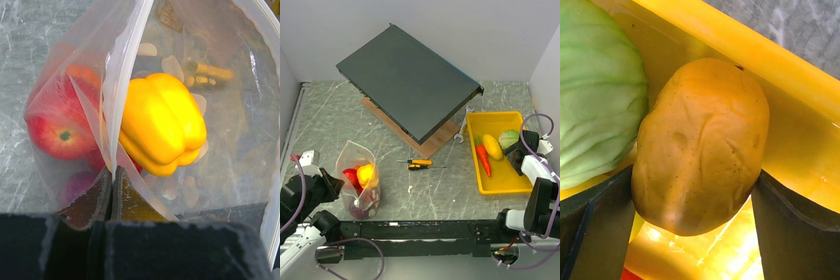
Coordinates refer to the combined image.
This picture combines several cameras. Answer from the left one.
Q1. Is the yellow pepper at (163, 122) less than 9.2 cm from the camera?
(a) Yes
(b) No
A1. b

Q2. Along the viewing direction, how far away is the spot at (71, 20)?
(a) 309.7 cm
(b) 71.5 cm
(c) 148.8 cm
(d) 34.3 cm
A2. d

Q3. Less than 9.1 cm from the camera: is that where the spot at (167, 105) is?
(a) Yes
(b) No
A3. b

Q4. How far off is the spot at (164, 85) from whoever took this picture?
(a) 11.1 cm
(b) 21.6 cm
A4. b

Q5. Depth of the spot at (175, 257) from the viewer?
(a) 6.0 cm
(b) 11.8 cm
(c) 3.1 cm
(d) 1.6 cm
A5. c

